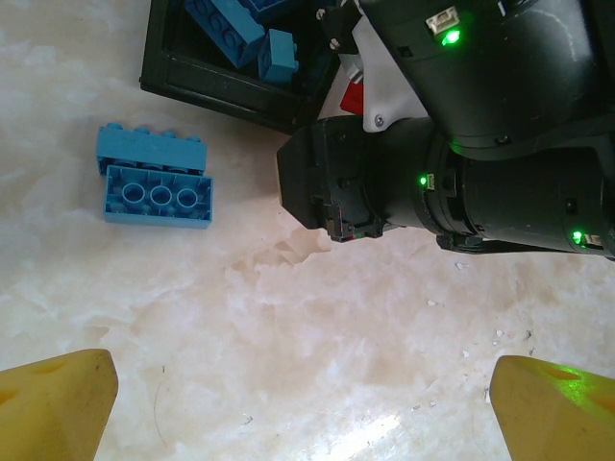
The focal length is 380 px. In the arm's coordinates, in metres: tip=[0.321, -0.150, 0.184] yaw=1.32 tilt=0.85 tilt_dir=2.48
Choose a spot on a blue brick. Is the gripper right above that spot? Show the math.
Blue brick: at (146, 197)
Where the gripper would land: (194, 359)
Gap right in the image ≈ -0.042 m
Gap up in the image ≈ 0.098 m
Image right, in the arm's axes = (cos(yaw), sin(yaw)) = (cos(1.32), sin(1.32)) = (0.248, 0.969)
Image up, in the arm's axes = (-sin(yaw), cos(yaw)) = (-0.969, 0.248)
Move = gap right × image right + gap up × image up = -0.042 × (0.248, 0.969) + 0.098 × (-0.969, 0.248) = (-0.105, -0.016) m
Goal = tip + move = (0.321, -0.150) + (-0.105, -0.016) = (0.216, -0.166) m
Distance to move = √((-0.105)² + (-0.016)²) = 0.106 m
Lined up (within 0.02 m)? 0.106 ≥ 0.02, so no
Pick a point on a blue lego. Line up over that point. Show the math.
Blue lego: at (279, 64)
Where the gripper would land: (194, 359)
Gap right in the image ≈ 0.031 m
Gap up in the image ≈ 0.197 m
Image right, in the arm's axes = (cos(yaw), sin(yaw)) = (cos(1.32), sin(1.32)) = (0.248, 0.969)
Image up, in the arm's axes = (-sin(yaw), cos(yaw)) = (-0.969, 0.248)
Move = gap right × image right + gap up × image up = 0.031 × (0.248, 0.969) + 0.197 × (-0.969, 0.248) = (-0.183, 0.079) m
Goal = tip + move = (0.321, -0.150) + (-0.183, 0.079) = (0.138, -0.071) m
Distance to move = √((-0.183)² + 0.079²) = 0.199 m
Already lined up (within 0.02 m)? 0.199 ≥ 0.02, so no
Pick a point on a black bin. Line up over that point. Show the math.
Black bin: at (186, 69)
Where the gripper would land: (194, 359)
Gap right in the image ≈ -0.029 m
Gap up in the image ≈ 0.173 m
Image right, in the arm's axes = (cos(yaw), sin(yaw)) = (cos(1.32), sin(1.32)) = (0.248, 0.969)
Image up, in the arm's axes = (-sin(yaw), cos(yaw)) = (-0.969, 0.248)
Move = gap right × image right + gap up × image up = -0.029 × (0.248, 0.969) + 0.173 × (-0.969, 0.248) = (-0.175, 0.015) m
Goal = tip + move = (0.321, -0.150) + (-0.175, 0.015) = (0.146, -0.135) m
Distance to move = √((-0.175)² + 0.015²) = 0.176 m
Already lined up (within 0.02 m)? 0.176 ≥ 0.02, so no
